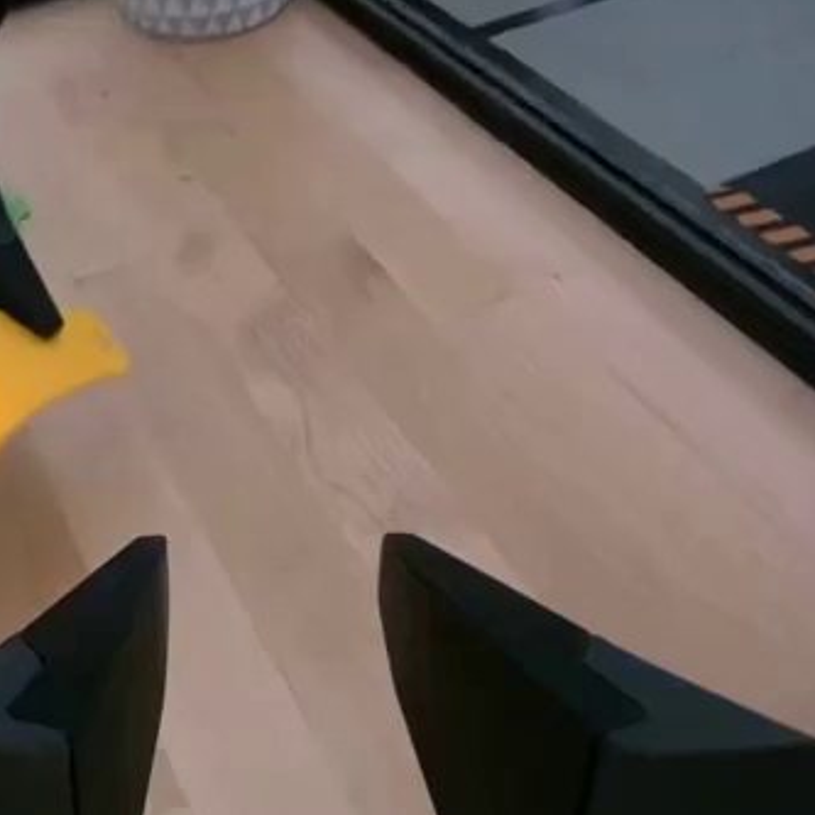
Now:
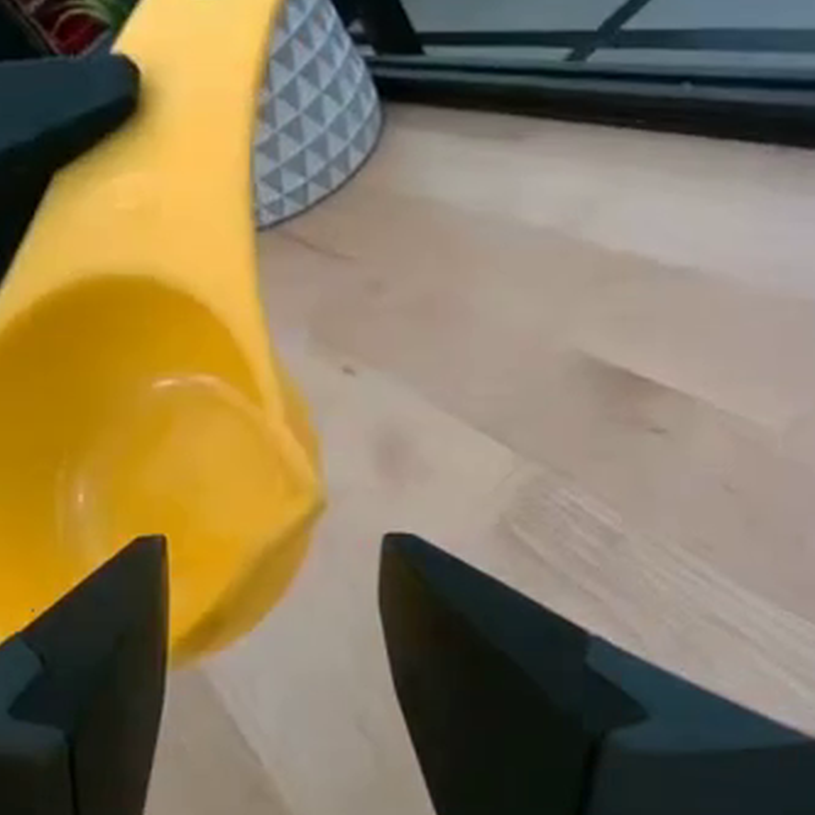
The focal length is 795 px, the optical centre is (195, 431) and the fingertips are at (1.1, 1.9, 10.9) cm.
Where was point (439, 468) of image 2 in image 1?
[224, 275]
